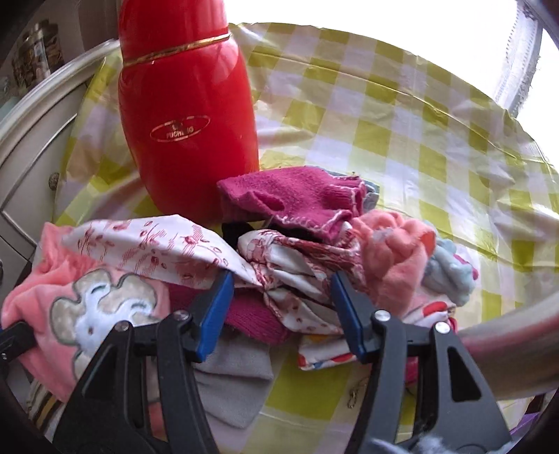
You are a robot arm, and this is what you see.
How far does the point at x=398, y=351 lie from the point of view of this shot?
~5.3 cm
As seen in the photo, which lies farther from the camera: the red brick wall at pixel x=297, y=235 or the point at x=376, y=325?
red brick wall not found
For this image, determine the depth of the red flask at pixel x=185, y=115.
~13.9 cm
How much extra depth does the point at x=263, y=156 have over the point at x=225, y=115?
~13.2 cm
